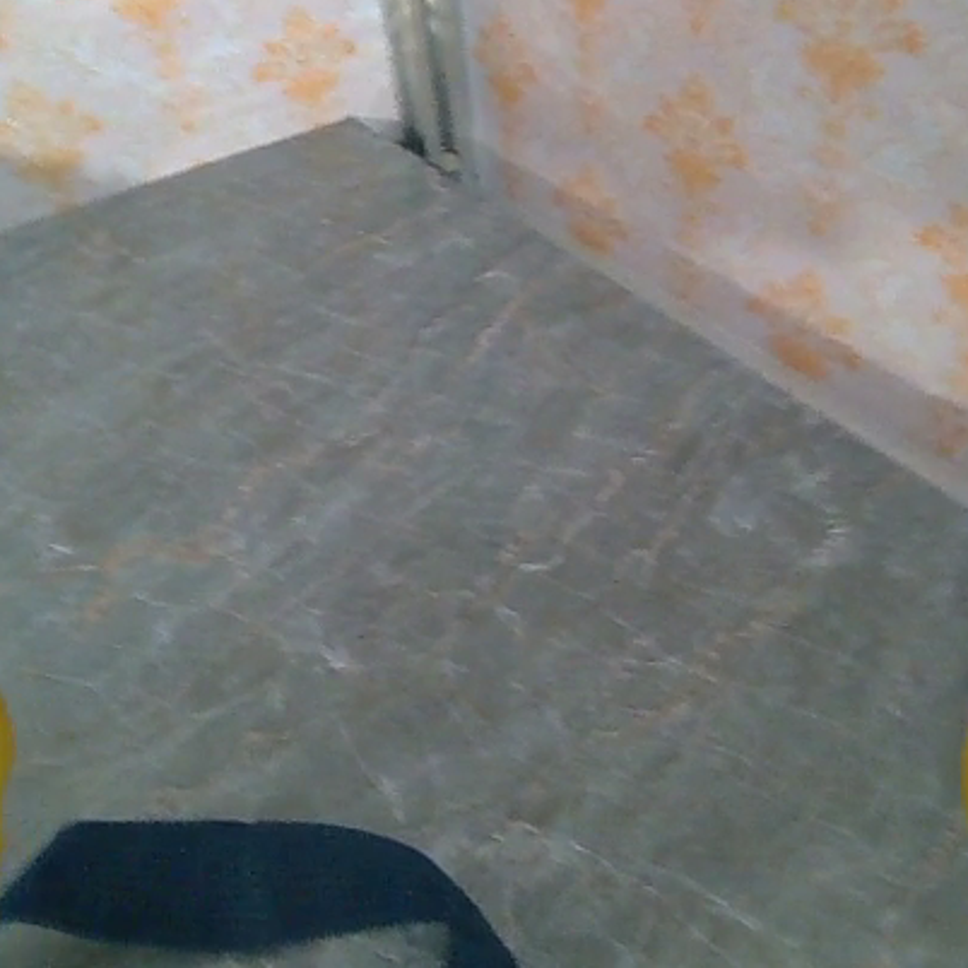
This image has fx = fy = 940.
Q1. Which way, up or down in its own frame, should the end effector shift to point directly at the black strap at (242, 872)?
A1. Down.

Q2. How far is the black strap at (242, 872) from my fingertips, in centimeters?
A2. 12.9 cm.

